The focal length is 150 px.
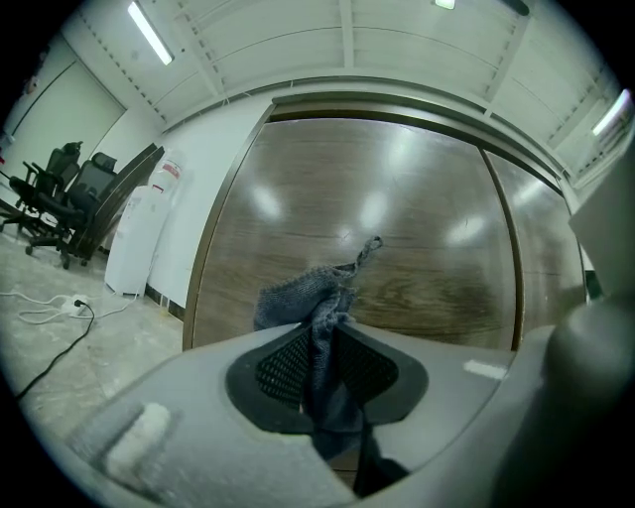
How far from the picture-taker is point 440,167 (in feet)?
0.463

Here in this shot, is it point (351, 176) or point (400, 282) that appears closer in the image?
point (400, 282)

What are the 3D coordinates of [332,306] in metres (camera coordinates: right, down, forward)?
(0.010, 0.042, 0.106)

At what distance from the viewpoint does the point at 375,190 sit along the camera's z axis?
14.2cm

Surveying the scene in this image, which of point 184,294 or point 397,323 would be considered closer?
point 397,323

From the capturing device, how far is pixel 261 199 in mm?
154

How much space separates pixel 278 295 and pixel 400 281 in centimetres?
10.0

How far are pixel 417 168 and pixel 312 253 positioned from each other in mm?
157

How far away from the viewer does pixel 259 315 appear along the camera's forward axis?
0.104m

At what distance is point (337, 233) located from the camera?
0.134 m

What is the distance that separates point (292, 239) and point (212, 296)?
10.3 centimetres

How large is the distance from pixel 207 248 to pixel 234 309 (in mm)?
77

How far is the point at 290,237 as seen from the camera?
13.9cm

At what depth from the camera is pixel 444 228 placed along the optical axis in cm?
12.3

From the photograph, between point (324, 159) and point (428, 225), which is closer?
point (428, 225)

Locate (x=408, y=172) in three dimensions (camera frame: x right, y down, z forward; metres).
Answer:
(0.100, -0.089, 0.143)

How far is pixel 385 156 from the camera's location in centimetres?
15.2

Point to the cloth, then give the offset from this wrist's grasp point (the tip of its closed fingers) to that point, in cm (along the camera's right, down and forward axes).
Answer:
(304,297), offset (-1.9, -1.9, -0.7)
